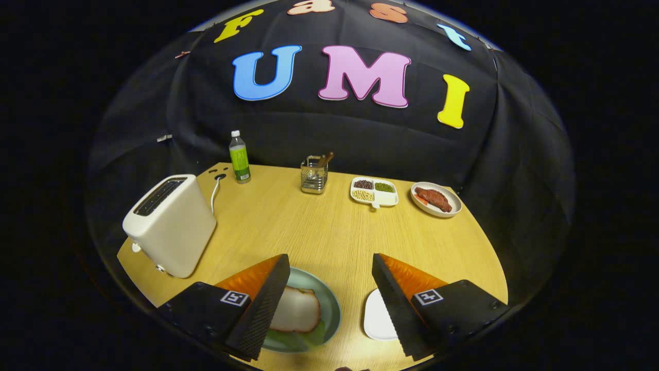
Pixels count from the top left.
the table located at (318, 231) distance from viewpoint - 388mm.
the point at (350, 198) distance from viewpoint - 522mm.
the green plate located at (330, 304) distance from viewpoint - 216mm.
